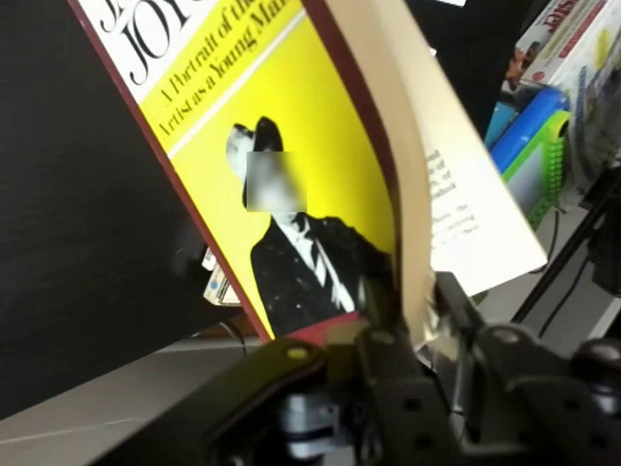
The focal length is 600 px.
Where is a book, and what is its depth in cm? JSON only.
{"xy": [287, 91], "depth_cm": 16.1}
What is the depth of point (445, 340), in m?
0.144
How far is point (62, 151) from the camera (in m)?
0.297
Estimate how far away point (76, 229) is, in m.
0.327
